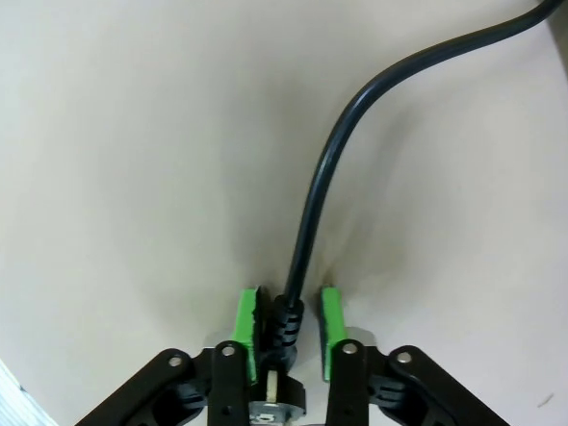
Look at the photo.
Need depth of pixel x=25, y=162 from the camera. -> about 14.1 centimeters
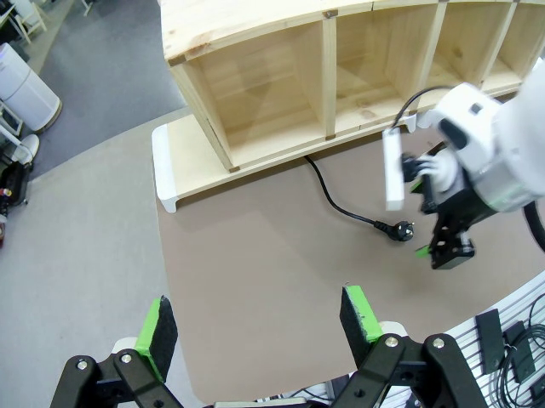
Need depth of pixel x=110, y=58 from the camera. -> about 229.6 centimeters
